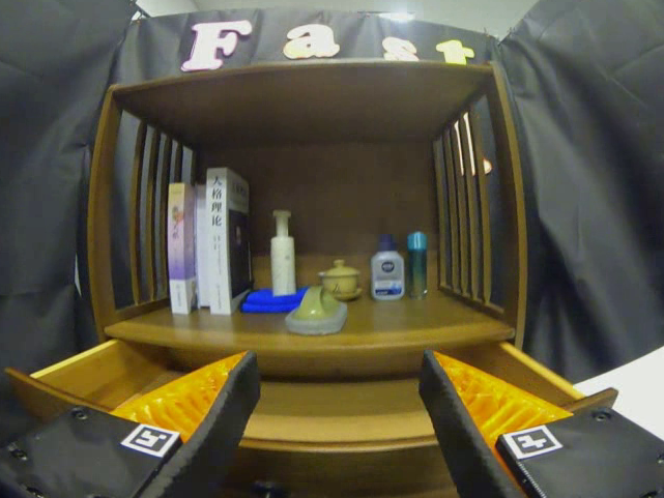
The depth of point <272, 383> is 49.7 cm.
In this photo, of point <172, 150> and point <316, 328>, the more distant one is point <172, 150>.
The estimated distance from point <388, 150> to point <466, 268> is 34.4 cm.
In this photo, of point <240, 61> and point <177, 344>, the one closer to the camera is point <177, 344>.
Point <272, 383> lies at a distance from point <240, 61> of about 127.8 cm.
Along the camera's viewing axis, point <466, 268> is 54.3 cm out.
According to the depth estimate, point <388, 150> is 70.3 cm from the camera.
